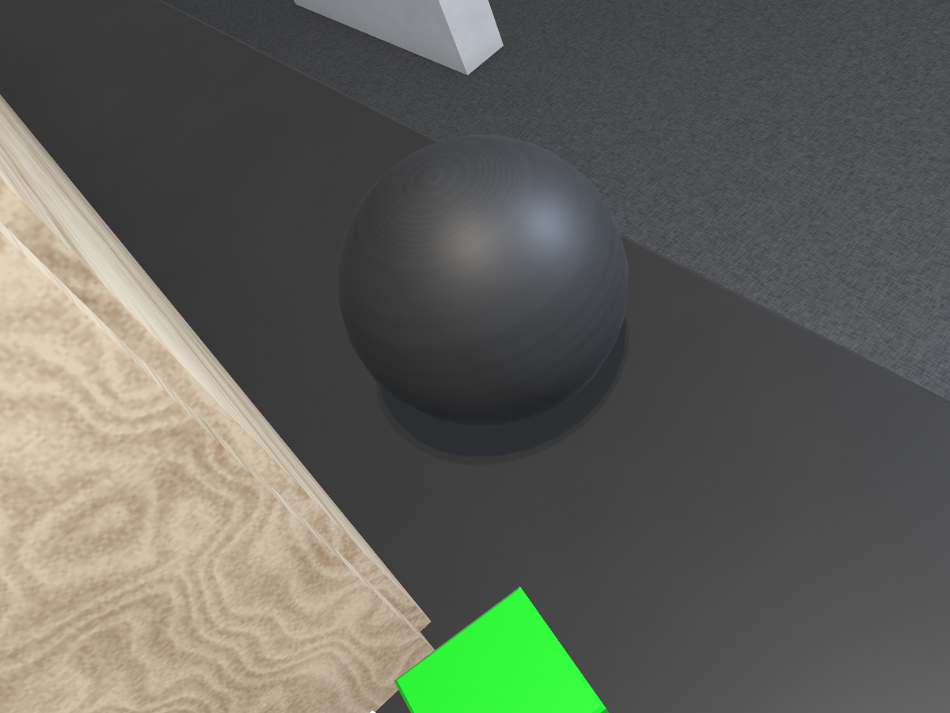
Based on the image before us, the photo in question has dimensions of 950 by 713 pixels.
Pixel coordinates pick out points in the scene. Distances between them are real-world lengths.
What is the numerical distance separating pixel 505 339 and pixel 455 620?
70 mm

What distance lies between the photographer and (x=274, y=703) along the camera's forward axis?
0.564ft

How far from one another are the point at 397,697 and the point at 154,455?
0.10m

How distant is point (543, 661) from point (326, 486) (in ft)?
0.34

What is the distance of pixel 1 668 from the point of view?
12.7 centimetres

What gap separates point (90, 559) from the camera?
12.7 centimetres

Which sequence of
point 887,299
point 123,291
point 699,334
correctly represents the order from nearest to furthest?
point 123,291, point 699,334, point 887,299

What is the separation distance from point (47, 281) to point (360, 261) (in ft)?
0.31

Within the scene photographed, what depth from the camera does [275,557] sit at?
5.94 inches

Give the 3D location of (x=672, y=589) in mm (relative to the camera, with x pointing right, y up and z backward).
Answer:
(44, -52, -192)

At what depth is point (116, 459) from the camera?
12.1 centimetres

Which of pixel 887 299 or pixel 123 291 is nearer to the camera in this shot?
pixel 123 291

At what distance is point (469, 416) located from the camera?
20.1 centimetres

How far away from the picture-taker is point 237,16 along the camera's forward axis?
7.344 feet

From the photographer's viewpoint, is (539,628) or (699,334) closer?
(539,628)

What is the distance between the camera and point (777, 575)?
0.19m

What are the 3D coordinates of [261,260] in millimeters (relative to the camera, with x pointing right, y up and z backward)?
(-77, 35, -311)

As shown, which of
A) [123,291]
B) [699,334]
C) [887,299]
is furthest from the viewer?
[887,299]

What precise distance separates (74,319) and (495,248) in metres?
0.09

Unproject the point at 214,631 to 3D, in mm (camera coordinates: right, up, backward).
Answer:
(-45, -48, -151)

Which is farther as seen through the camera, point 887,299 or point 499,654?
point 887,299

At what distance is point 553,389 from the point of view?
197 mm

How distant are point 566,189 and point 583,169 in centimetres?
130.2
